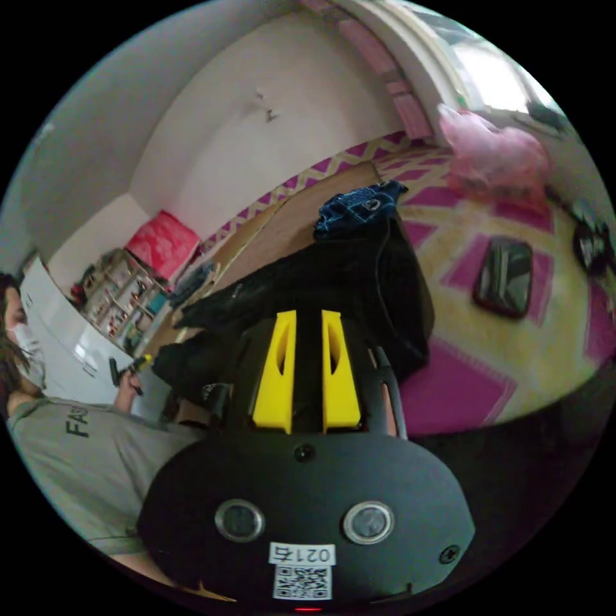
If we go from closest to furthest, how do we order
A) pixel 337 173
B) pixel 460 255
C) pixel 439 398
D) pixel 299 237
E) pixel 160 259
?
pixel 439 398
pixel 460 255
pixel 299 237
pixel 337 173
pixel 160 259

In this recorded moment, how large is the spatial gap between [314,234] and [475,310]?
1.743 ft

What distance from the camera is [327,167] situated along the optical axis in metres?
1.540

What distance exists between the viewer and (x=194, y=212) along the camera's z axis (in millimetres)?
2189

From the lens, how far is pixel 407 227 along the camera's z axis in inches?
16.62

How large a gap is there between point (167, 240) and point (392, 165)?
10.052ft

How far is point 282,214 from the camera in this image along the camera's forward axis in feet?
4.186

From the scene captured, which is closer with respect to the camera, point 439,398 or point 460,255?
point 439,398

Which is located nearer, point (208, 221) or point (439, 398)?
point (439, 398)

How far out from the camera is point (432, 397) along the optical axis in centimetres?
19.2

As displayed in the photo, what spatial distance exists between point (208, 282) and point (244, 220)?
5.551ft

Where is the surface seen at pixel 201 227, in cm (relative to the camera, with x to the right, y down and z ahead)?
(-173.7, -138.2, 239.7)

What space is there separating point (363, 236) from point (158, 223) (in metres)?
3.304

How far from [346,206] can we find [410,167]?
67.5cm

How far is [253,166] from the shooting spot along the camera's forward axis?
163.7cm

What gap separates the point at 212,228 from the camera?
2.399 metres

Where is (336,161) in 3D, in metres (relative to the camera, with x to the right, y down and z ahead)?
(0.252, -1.559, 1.469)

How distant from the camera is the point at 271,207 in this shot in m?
1.833

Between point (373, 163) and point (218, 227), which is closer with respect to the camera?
point (373, 163)

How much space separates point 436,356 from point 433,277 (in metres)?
0.158

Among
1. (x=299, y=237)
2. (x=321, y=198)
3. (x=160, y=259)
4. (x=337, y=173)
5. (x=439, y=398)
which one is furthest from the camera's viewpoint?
(x=160, y=259)

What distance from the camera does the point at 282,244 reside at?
2.619 ft

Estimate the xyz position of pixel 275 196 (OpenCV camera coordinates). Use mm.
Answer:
(-428, -1406, 1895)
